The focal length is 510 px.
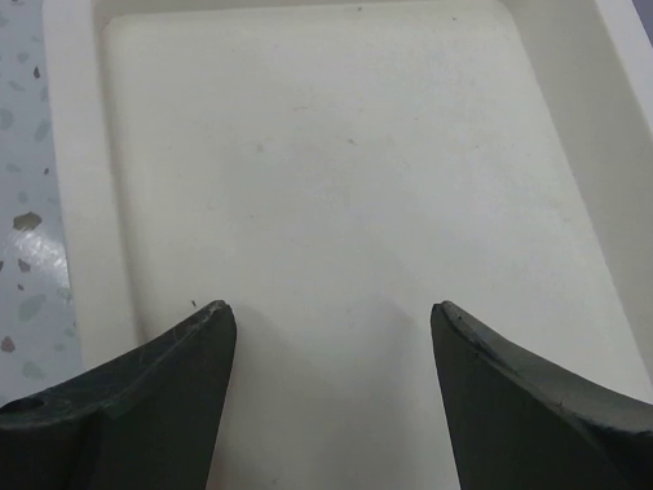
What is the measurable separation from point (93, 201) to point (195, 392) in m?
0.07

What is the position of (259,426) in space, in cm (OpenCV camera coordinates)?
(-2.0, 5.3, 14.8)

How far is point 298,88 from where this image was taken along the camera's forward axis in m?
0.18

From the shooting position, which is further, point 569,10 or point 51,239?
point 51,239

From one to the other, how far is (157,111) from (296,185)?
2.01 inches

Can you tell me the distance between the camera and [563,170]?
0.662 ft

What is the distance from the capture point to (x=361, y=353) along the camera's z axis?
161 millimetres

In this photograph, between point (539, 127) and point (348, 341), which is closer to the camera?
point (348, 341)

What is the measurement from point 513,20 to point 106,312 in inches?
7.74

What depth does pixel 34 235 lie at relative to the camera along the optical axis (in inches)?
14.68

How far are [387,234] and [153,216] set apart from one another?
76 mm

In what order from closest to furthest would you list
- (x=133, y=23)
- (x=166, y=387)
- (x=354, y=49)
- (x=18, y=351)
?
(x=166, y=387)
(x=133, y=23)
(x=354, y=49)
(x=18, y=351)

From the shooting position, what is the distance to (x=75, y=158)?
0.15 meters

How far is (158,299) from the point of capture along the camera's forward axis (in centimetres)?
15.0

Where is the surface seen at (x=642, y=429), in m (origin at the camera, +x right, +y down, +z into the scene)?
(0.037, 0.022, 0.058)

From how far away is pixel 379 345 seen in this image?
16.3cm

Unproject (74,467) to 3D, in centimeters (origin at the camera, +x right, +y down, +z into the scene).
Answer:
(-3.1, 2.7, 6.1)

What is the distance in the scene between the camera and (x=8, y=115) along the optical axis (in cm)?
39.3

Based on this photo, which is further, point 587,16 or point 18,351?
point 18,351

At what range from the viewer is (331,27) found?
193 mm

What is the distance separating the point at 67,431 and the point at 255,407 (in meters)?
0.09

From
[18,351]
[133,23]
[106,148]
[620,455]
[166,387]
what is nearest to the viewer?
[620,455]

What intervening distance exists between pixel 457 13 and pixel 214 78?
0.351ft
